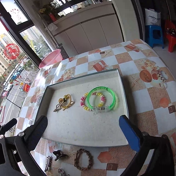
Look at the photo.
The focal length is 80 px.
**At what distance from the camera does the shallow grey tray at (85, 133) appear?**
About 196 millimetres.

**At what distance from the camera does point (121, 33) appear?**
About 1109 millimetres.

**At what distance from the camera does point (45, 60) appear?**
About 1152 millimetres.

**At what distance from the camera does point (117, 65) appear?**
About 303 millimetres.

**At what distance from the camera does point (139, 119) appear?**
About 168 millimetres.

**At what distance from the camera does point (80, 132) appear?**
About 200 millimetres.

